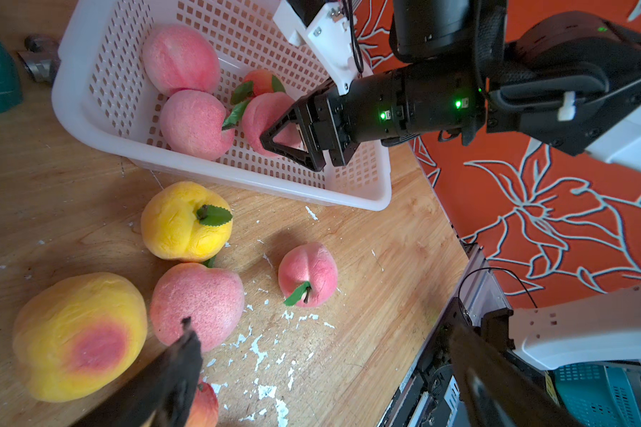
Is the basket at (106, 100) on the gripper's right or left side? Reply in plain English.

Aligning the TCP with the basket at (106, 100) requires a shift to the left.

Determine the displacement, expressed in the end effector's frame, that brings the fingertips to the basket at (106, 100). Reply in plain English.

The TCP reaches the basket at (106, 100) after a tool-frame translation of 7.5 inches left, 2.8 inches up and 6.6 inches forward.

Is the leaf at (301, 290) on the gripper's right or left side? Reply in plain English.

Aligning the TCP with the leaf at (301, 290) requires a shift to the left.

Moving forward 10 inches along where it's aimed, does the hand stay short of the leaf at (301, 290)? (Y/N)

N

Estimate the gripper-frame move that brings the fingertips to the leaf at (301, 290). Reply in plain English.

In the end effector's frame, the offset from the fingertips to the leaf at (301, 290) is 0.8 inches left, 4.5 inches down and 5.6 inches forward.

